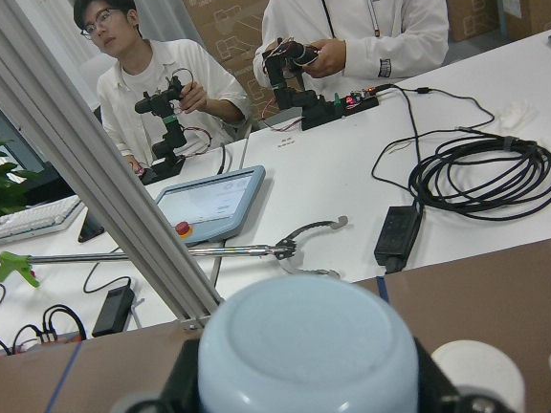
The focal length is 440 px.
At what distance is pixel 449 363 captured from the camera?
11.49 inches

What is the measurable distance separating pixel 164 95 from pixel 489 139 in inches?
30.33

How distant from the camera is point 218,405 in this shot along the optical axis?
0.347 feet

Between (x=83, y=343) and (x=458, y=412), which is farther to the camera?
(x=83, y=343)

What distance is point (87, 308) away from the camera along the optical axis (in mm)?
891

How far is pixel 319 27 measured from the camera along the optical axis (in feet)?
4.336

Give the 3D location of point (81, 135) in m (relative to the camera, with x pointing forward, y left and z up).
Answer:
(0.437, 0.192, 0.071)

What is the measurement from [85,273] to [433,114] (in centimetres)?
84.1

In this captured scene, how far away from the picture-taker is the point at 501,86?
36.69 inches

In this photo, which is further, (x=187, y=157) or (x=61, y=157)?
(x=187, y=157)

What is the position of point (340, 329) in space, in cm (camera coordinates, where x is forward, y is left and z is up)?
(11.6, -1.7, -3.2)

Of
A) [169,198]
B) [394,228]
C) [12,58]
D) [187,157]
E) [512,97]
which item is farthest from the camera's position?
[187,157]

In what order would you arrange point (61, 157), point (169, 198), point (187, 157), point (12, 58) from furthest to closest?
point (187, 157)
point (169, 198)
point (61, 157)
point (12, 58)

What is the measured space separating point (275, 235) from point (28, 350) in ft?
1.569

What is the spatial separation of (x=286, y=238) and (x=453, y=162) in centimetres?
32.9

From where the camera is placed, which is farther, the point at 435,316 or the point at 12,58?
the point at 435,316

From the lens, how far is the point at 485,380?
0.907ft

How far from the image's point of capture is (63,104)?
0.419 metres

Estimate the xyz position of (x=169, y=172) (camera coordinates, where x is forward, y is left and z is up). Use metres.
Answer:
(1.217, 0.291, 0.093)

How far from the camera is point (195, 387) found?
0.130m

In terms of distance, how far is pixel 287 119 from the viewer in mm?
1246

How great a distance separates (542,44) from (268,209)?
71.4 cm

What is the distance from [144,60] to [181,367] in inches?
58.79
